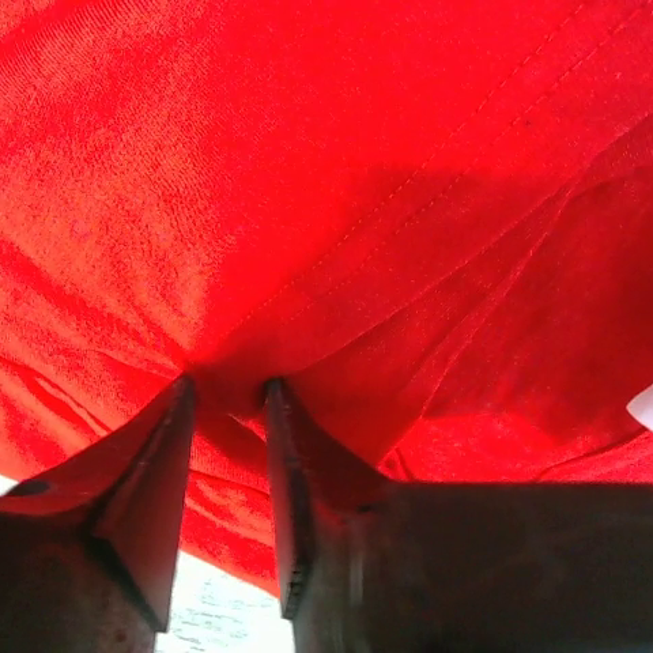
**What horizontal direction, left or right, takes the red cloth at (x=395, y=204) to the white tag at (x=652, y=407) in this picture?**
Right

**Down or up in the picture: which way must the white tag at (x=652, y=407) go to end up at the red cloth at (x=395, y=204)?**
Up

